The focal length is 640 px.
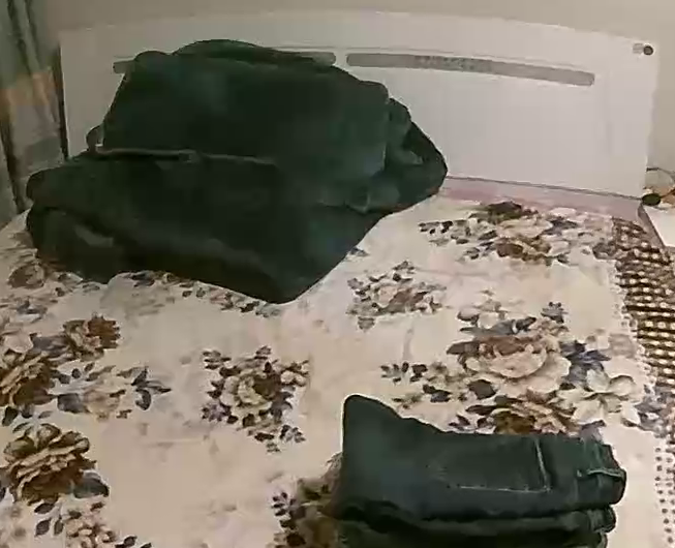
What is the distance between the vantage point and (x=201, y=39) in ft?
5.603

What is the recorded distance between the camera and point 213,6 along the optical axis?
1687 mm

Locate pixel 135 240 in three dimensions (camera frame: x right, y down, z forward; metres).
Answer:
(-0.413, -0.077, 1.254)

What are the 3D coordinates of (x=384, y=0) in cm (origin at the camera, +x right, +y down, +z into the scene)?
(11.9, -75.7, 161.9)

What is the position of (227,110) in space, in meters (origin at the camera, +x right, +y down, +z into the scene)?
(-0.250, -0.381, 1.405)

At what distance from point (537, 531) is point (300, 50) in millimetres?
1449

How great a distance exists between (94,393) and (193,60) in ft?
2.877

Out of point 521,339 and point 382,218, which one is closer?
point 521,339

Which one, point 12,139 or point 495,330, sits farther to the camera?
point 12,139

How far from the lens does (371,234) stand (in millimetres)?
1441

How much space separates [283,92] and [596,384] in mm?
959

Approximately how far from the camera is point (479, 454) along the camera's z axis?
634mm

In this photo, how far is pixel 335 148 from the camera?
4.696ft

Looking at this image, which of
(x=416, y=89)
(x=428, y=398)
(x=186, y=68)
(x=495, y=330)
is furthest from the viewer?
(x=416, y=89)

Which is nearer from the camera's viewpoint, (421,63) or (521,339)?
(521,339)

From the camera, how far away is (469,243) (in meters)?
1.412

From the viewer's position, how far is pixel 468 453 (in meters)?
0.640

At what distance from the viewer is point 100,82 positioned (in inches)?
70.98

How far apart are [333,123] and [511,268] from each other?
1.730 ft

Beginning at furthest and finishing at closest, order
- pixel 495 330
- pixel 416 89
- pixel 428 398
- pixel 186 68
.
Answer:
pixel 416 89 > pixel 186 68 > pixel 495 330 > pixel 428 398

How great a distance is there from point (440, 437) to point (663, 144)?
144.4cm

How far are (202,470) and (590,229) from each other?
3.629 feet

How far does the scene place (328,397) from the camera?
0.989m
